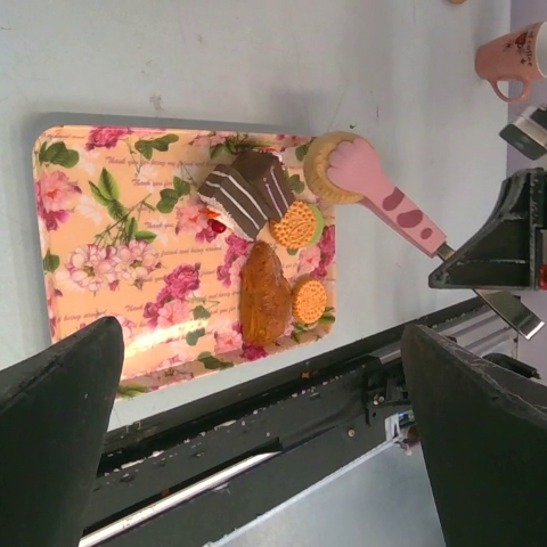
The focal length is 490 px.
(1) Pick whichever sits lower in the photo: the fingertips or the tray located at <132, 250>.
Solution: In the photo, the fingertips appear lower than the tray located at <132, 250>.
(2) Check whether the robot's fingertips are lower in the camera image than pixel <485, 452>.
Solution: No.
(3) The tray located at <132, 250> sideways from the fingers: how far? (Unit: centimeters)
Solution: It's 10 cm to the left.
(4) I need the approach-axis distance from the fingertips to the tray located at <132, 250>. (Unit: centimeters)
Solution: Approx. 19 cm.
